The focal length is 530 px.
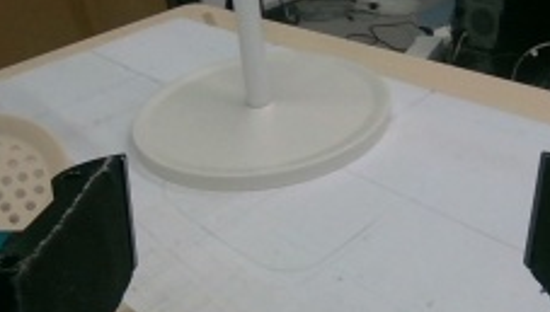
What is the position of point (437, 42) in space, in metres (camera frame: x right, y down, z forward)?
(0.573, -0.402, 1.863)

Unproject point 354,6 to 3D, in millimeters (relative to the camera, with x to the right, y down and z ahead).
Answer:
(394, -739, 2603)

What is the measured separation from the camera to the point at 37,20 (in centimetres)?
170.7

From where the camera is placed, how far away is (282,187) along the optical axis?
0.348m

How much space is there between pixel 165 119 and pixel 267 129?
3.52 inches

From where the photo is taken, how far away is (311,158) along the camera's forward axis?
0.352 m

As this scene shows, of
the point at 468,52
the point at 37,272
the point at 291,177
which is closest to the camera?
the point at 37,272

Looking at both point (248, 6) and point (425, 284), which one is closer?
point (425, 284)

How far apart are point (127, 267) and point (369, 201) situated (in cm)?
23.9

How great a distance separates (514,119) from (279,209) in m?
0.188

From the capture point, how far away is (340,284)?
269 millimetres

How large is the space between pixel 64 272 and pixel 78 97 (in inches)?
18.60

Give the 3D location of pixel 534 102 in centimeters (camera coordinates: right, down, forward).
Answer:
(20.2, -4.1, 41.0)

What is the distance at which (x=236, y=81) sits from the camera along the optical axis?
0.472m

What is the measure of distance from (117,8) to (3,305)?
1.932 metres

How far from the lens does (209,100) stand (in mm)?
447

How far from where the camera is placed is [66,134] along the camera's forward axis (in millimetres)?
451

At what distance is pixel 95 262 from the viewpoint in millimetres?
85

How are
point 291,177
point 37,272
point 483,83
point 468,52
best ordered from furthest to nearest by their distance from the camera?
point 468,52
point 483,83
point 291,177
point 37,272

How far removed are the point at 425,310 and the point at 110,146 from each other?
28.2 centimetres

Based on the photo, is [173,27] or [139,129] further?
[173,27]

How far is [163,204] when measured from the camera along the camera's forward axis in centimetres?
34.7
